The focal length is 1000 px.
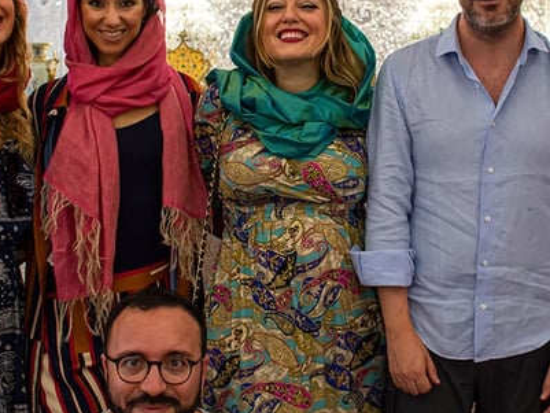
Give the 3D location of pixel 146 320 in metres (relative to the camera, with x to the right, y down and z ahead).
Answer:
(-0.20, 0.18, 1.60)

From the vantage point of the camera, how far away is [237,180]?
1949mm

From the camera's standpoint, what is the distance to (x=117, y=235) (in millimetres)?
2029

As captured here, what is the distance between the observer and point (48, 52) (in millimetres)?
9652

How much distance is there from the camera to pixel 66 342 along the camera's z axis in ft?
6.67

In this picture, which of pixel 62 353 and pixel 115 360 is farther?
pixel 62 353

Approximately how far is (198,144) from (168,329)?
23.2 inches

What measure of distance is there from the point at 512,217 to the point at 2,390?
1046 millimetres

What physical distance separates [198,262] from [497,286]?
0.60m

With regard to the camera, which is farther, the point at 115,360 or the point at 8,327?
the point at 8,327

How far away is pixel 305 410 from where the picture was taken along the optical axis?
1942 millimetres

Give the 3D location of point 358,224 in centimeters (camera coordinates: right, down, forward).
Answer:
(17, 4, 203)

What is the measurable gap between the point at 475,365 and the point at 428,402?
4.5 inches

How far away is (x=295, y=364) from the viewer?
195 cm

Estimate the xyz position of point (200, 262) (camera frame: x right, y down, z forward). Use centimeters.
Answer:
(-15, 11, 208)

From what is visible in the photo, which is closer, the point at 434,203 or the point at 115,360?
the point at 115,360

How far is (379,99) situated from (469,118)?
0.61ft

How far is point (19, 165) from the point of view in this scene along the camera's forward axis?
206cm

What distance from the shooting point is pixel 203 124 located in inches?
81.5

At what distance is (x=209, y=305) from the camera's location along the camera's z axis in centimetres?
201

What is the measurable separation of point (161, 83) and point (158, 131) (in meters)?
0.10
